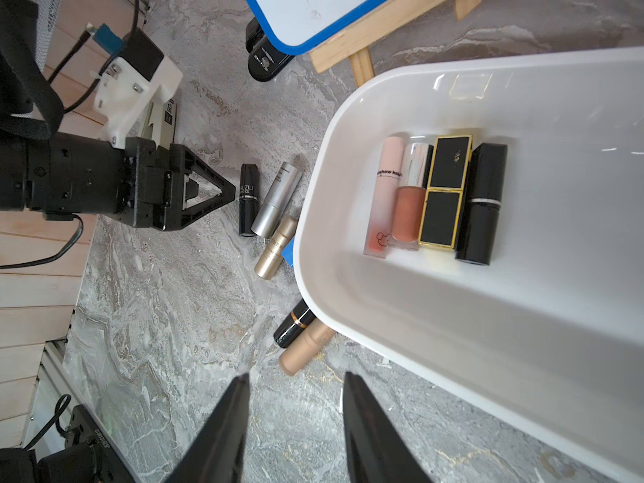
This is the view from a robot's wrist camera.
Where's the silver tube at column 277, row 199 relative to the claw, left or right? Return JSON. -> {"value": "left"}
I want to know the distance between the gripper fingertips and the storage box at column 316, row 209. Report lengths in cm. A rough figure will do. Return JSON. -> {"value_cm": 13}
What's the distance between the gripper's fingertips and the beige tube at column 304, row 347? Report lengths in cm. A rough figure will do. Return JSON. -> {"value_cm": 15}
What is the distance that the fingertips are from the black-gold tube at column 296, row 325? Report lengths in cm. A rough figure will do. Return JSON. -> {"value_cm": 15}
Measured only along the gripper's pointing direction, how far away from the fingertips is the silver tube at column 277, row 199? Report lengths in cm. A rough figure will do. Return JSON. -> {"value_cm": 20}
